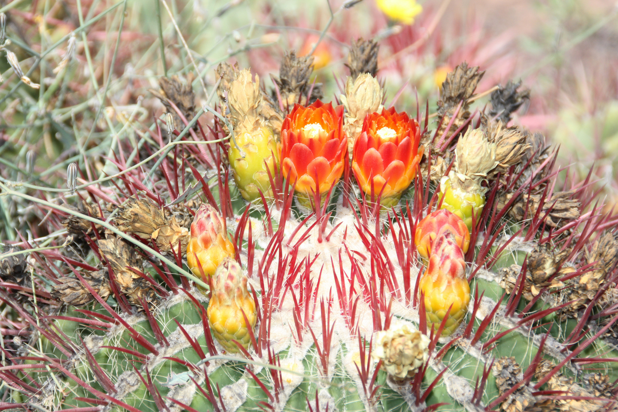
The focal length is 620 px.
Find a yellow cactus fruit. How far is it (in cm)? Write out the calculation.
Position in the image: (251, 139)
Edge pixels: (242, 70), (258, 201)
Size in pixels = √((258 - 242)² + (201 - 70)²) = 132 px
Physical size ≈ 6.4 cm
Distance from the camera = focal length × physical size / size in pixels = 620 × 6.4 / 132 = 30.1 cm
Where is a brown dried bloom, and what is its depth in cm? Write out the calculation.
Position in the image: (359, 104)
Edge pixels: (350, 155), (369, 73)
Size in pixels = √((369 - 350)² + (155 - 73)²) = 84 px
Physical size ≈ 4.1 cm
Distance from the camera = focal length × physical size / size in pixels = 620 × 4.1 / 84 = 30.3 cm
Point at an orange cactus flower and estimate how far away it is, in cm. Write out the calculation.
Position in the image: (313, 148)
Edge pixels: (305, 205), (317, 100)
Size in pixels = √((317 - 305)² + (205 - 100)²) = 106 px
Physical size ≈ 4.9 cm
Distance from the camera = focal length × physical size / size in pixels = 620 × 4.9 / 106 = 28.7 cm
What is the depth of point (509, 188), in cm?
31.0
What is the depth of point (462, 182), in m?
0.286
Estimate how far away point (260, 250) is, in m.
0.291
